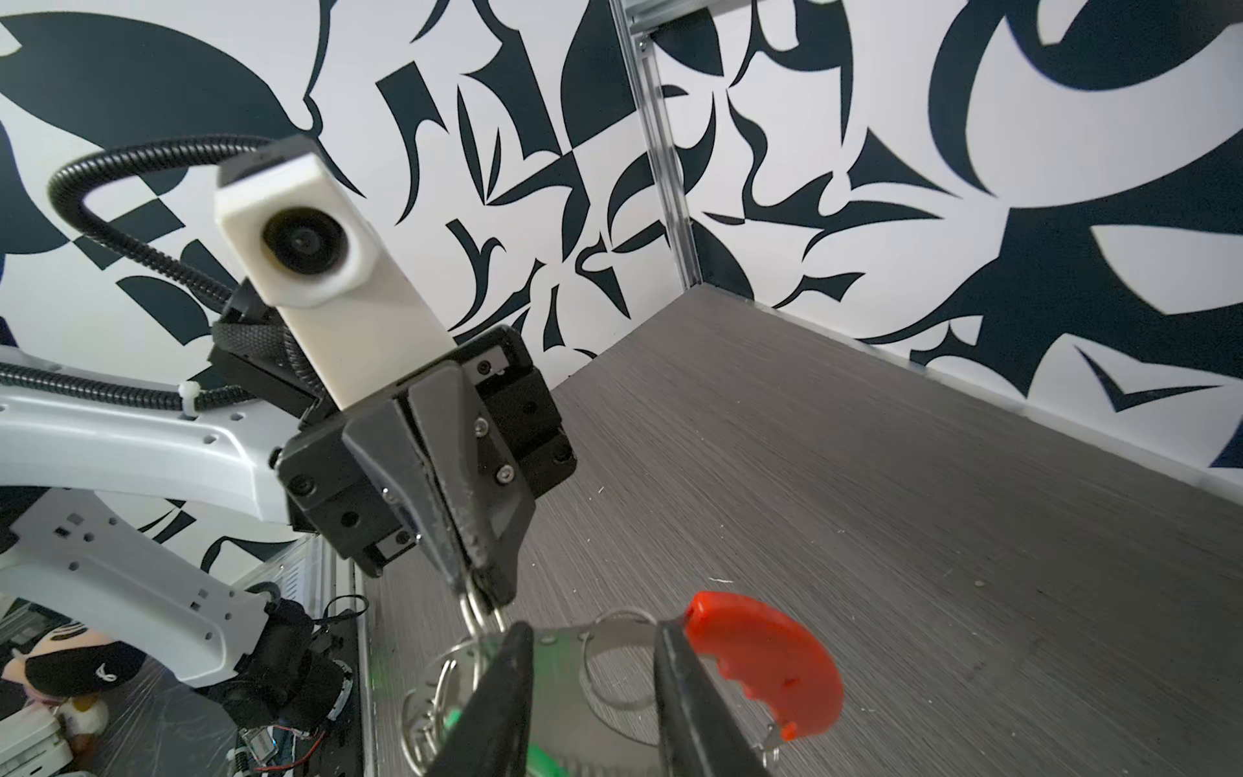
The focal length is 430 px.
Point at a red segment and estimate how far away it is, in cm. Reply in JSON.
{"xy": [727, 613], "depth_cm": 10.9}
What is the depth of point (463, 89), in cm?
58.8
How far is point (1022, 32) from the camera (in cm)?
32.9
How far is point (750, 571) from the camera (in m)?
0.426
